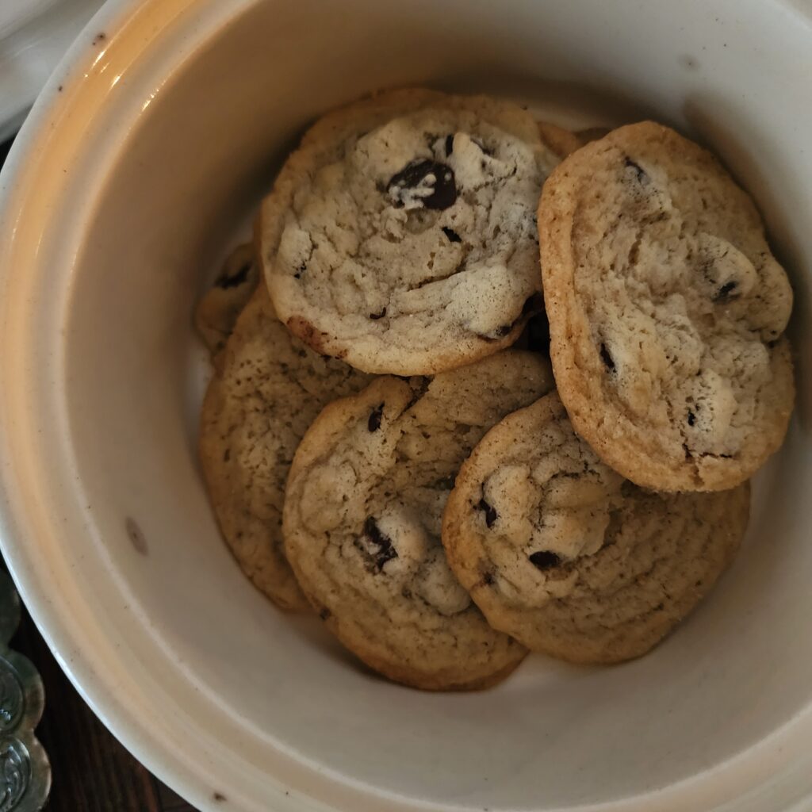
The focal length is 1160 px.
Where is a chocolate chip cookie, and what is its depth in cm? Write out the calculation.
Pixel: (665, 310)
Edges: (616, 132), (710, 488)
Span in pixels = sqrt((710 - 616)^2 + (488 - 132)^2) = 368 px
Physical span: about 8.3 cm
Distance from the camera = focal length * physical span / span in pixels = 1160 * 8.3 / 368 = 26.2 cm
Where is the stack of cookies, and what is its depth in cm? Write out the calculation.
Pixel: (473, 419)
Edges: (254, 581), (737, 188)
Span in pixels = sqrt((737 - 254)^2 + (581 - 188)^2) = 623 px
Physical span: about 14.7 cm
Distance from the camera = focal length * physical span / span in pixels = 1160 * 14.7 / 623 = 27.4 cm
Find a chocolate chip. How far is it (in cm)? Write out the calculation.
Pixel: (419, 179)
Edges: (389, 181), (455, 186)
Span in pixels = sqrt((455 - 389)^2 + (186 - 181)^2) = 66 px
Physical span: about 1.6 cm
Distance from the camera = focal length * physical span / span in pixels = 1160 * 1.6 / 66 = 28.1 cm
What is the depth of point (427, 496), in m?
0.280
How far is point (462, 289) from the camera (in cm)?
26.0
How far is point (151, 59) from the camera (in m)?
0.243
